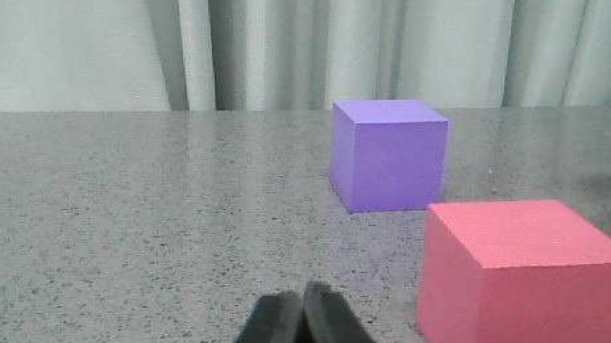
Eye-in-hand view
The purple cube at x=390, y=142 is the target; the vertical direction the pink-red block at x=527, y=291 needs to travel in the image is up.
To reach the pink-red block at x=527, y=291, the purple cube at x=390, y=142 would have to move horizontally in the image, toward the right.
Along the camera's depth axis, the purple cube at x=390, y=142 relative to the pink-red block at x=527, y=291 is farther.
